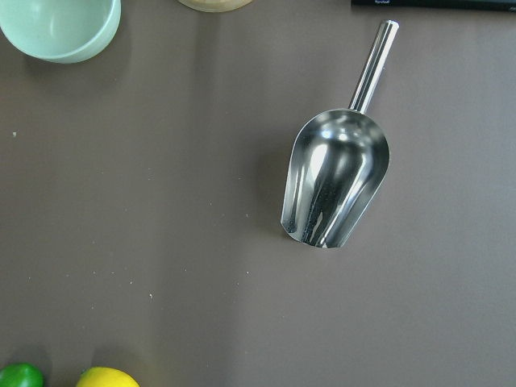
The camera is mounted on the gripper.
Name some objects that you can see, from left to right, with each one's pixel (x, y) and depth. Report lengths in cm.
light green bowl: [52, 31], 44.0 cm
metal scoop: [339, 160], 39.9 cm

